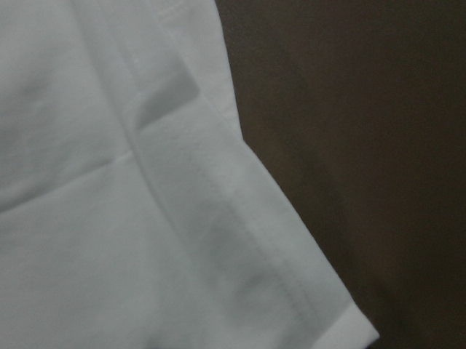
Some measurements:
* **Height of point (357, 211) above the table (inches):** 0.0
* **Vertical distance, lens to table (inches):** 5.9
